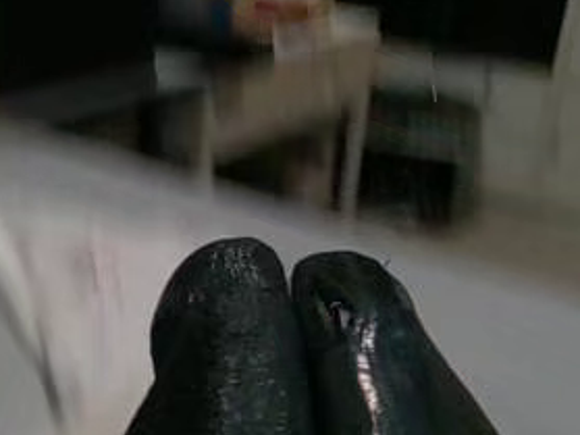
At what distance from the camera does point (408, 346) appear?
around 7.5 cm
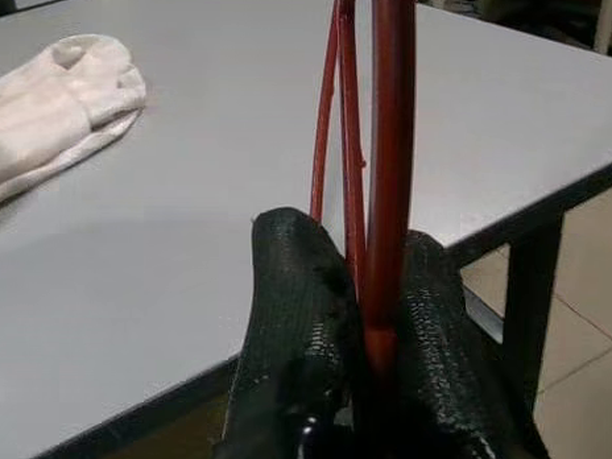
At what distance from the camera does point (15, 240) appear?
around 27.7 cm
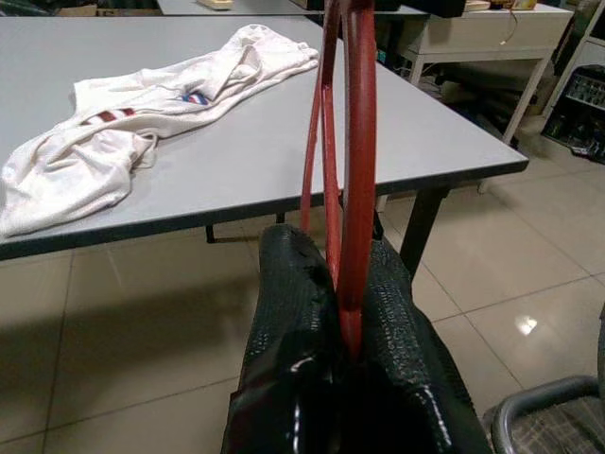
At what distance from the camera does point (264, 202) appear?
around 33.7 cm
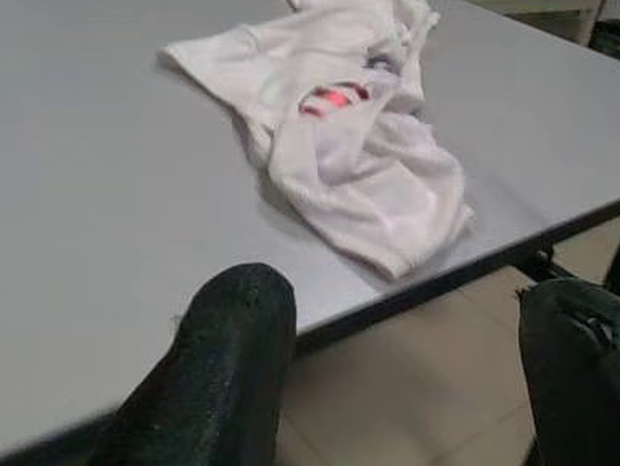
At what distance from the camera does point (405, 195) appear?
around 34.0 cm
